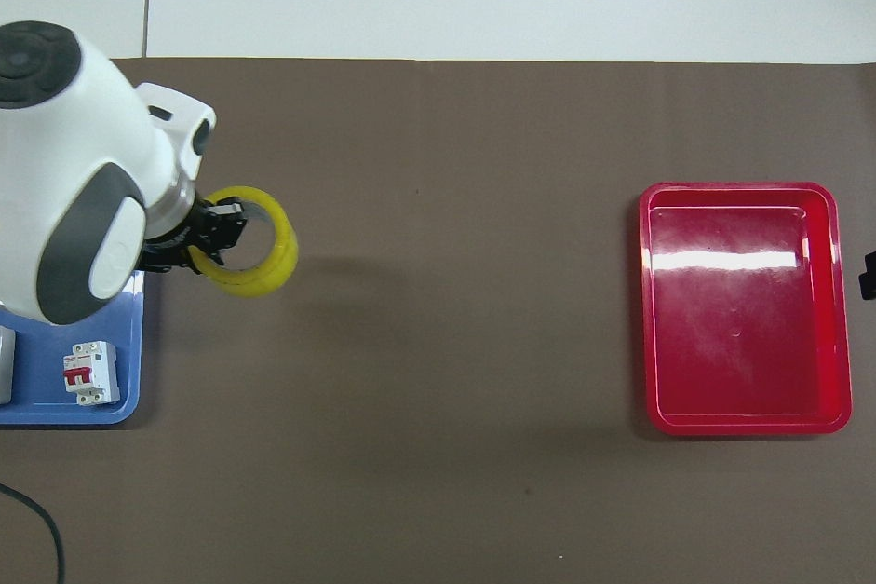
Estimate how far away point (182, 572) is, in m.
0.82
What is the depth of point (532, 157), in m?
0.89
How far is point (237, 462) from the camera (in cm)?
84.1
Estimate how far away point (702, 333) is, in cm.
85.0
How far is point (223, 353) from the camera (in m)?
0.85
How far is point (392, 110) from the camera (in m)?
0.89
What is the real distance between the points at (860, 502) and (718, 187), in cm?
45.4
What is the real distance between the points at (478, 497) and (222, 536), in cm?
33.8
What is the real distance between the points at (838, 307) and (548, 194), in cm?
40.3
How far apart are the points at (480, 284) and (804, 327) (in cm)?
43.5
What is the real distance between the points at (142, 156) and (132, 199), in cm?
2.8
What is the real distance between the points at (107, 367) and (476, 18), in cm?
69.4
